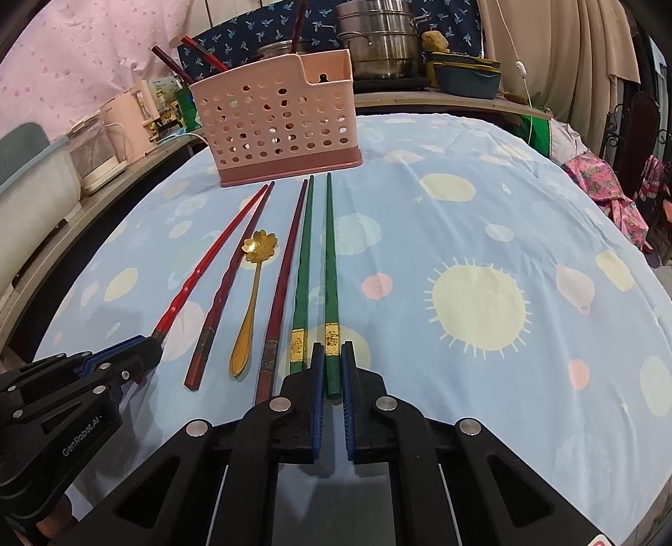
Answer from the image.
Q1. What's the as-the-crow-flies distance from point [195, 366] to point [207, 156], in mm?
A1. 471 millimeters

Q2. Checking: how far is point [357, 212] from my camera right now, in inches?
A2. 8.6 inches

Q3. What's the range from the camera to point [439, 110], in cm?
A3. 60.2 centimeters

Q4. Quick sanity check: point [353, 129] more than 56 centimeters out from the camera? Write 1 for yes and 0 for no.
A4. 0

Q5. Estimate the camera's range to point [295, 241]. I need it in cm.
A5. 20.3 centimeters

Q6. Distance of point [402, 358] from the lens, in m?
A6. 0.123 meters

